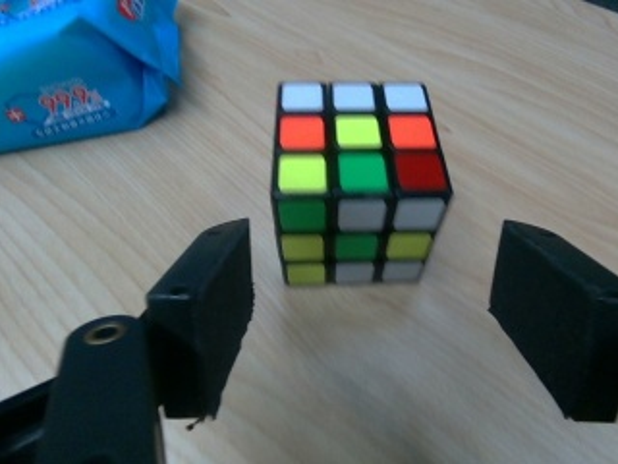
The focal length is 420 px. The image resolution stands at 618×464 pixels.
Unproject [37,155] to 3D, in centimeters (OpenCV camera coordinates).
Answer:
(-13.6, -3.8, 21.8)

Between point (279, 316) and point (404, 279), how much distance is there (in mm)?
52

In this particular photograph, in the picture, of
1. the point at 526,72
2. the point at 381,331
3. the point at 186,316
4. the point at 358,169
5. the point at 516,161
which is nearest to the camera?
the point at 186,316

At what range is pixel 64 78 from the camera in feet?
0.639

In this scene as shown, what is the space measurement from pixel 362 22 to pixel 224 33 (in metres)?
0.093

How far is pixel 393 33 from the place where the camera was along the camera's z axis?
10.85 inches

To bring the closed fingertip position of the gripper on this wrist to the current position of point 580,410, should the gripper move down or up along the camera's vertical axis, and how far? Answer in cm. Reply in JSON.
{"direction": "down", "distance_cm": 2.5}

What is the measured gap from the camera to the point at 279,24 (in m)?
0.285

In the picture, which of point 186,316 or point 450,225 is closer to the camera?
point 186,316

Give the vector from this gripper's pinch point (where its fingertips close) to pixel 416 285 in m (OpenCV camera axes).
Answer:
(0.029, 0.015, 0.057)

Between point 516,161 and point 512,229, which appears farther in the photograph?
point 516,161

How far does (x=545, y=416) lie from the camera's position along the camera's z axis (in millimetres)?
139

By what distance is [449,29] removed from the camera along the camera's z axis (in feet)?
0.911

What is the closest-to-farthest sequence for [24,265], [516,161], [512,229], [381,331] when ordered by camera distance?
[512,229]
[381,331]
[24,265]
[516,161]

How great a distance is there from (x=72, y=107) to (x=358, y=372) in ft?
0.589

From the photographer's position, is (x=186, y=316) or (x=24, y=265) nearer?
(x=186, y=316)

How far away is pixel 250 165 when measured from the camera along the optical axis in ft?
0.688

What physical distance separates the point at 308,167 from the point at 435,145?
4.2 cm

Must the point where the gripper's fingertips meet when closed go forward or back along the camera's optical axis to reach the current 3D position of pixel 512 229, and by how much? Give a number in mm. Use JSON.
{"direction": "back", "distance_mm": 20}

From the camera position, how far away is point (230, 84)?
9.75 inches

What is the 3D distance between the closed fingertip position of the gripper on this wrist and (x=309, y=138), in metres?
0.048

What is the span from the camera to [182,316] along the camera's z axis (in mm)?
69

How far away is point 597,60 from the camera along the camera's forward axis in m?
0.256

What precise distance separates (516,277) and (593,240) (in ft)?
0.395

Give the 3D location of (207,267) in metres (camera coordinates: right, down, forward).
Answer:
(-0.018, 0.007, 0.078)

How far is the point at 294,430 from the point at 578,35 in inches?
11.94

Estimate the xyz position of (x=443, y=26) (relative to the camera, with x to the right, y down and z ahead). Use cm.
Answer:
(9.2, -14.1, 28.1)
